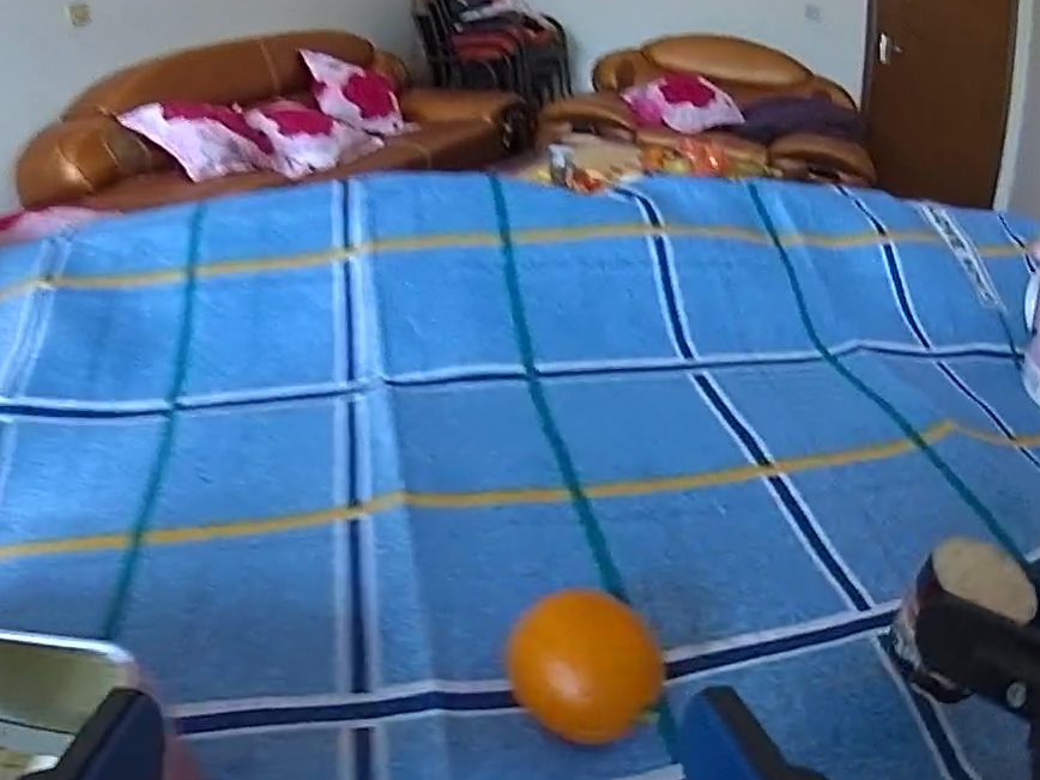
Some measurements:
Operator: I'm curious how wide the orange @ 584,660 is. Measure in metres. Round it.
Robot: Just about 0.04 m.
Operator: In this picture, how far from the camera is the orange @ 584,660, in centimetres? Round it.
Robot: 16 cm or so.
